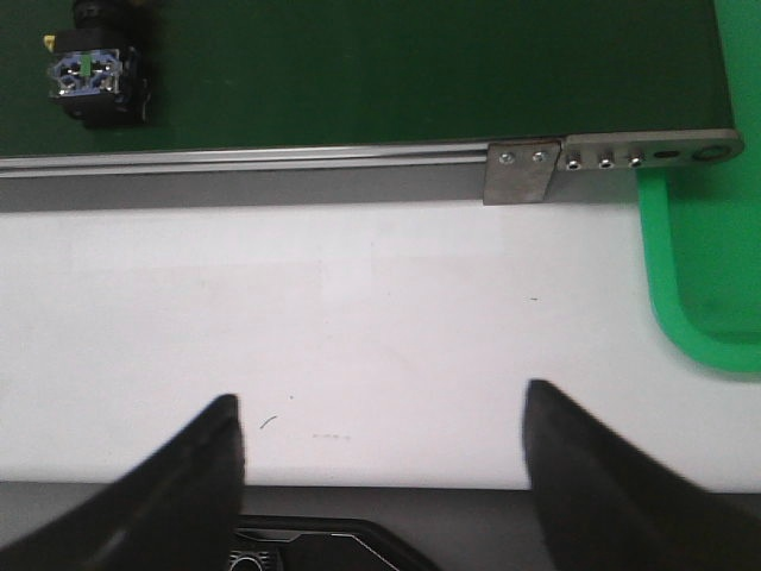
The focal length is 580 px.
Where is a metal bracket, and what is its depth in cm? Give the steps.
Location: (519, 167)
Endpoints: (486, 171), (553, 171)
Size in pixels = 553 - 486 = 67 px
True size: about 3.3 cm
Distance = focal length * true size / size in pixels = 580 * 3.3 / 67 = 28.6 cm
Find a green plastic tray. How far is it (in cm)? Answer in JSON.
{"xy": [702, 213], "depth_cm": 31.3}
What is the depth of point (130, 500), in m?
0.077
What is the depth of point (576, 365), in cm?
30.3
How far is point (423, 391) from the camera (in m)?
0.307
